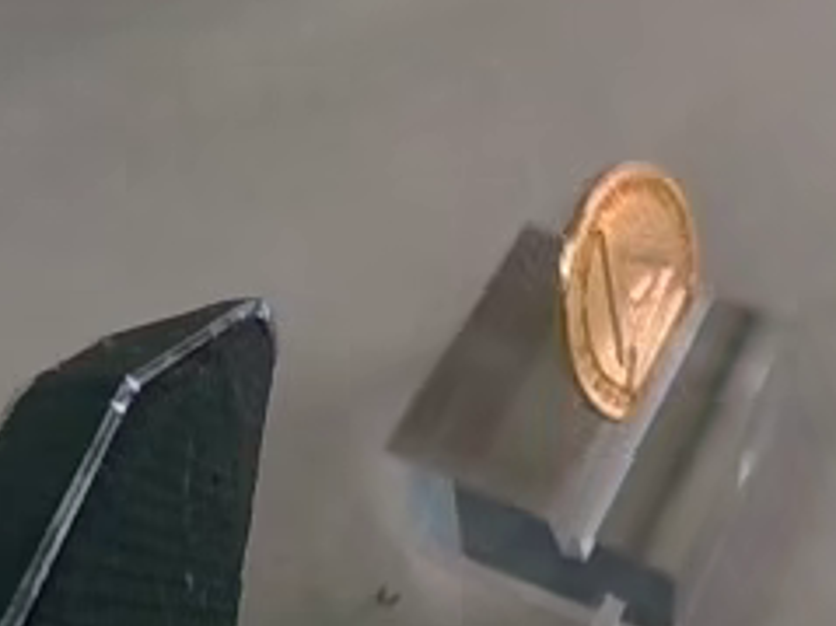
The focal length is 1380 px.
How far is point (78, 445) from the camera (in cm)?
7.2
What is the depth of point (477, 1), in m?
0.19
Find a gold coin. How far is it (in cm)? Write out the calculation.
Location: (631, 236)
Edge pixels: (629, 166), (629, 410)
Size in pixels = 410 - 166 = 244 px
Real size: about 2.3 cm
Distance from the camera = focal length * real size / size in pixels = 1380 * 2.3 / 244 = 13.0 cm
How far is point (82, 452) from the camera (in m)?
0.07
